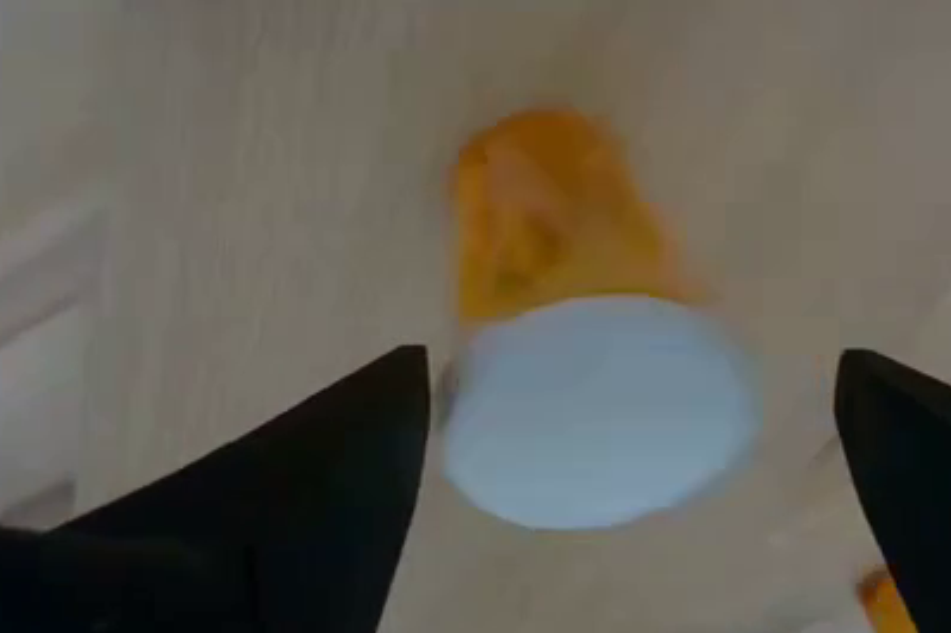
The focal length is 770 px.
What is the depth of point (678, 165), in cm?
16.5
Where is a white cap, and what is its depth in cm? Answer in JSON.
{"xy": [602, 424], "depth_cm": 10.6}
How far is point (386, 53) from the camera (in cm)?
14.0
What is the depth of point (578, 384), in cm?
10.3
